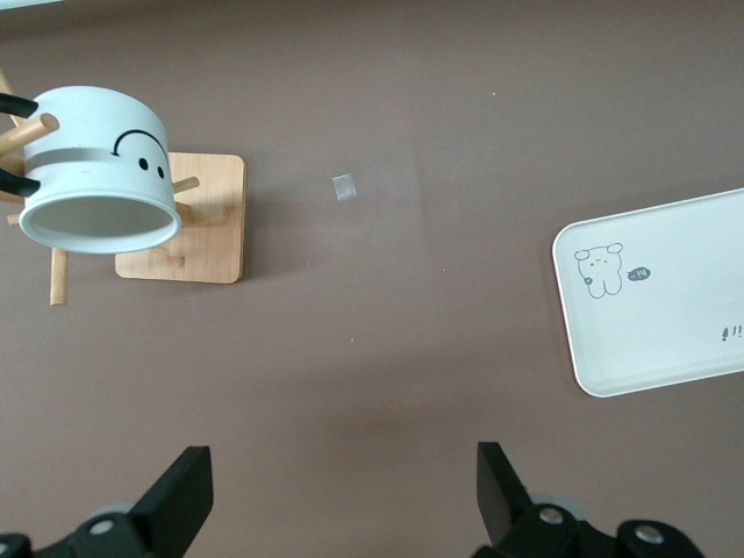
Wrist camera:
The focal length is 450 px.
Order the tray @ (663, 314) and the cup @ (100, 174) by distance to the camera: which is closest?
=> the cup
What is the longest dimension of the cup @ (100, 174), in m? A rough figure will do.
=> 0.12 m
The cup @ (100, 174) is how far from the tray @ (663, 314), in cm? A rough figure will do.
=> 60 cm
